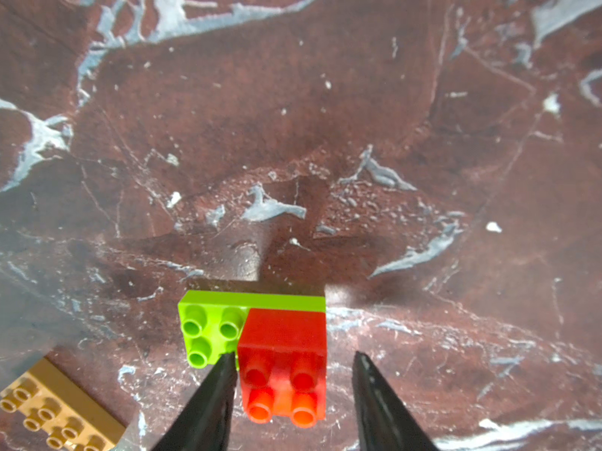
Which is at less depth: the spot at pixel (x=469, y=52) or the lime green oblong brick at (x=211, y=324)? the spot at pixel (x=469, y=52)
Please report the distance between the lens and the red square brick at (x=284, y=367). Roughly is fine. around 9 centimeters
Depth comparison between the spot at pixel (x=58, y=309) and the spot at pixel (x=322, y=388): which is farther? the spot at pixel (x=58, y=309)
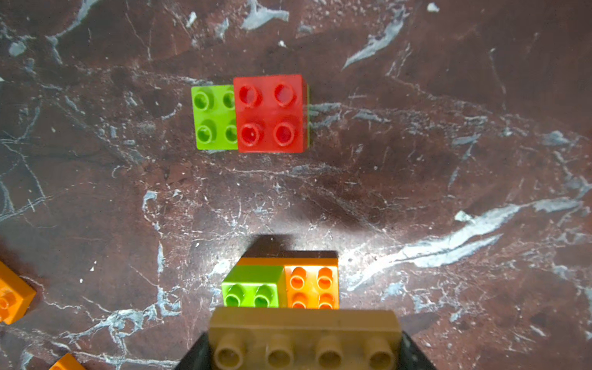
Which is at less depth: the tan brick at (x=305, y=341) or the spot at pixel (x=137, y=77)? the tan brick at (x=305, y=341)
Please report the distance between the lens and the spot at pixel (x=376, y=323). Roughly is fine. around 8 centimeters
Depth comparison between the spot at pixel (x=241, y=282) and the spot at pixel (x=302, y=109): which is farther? the spot at pixel (x=241, y=282)
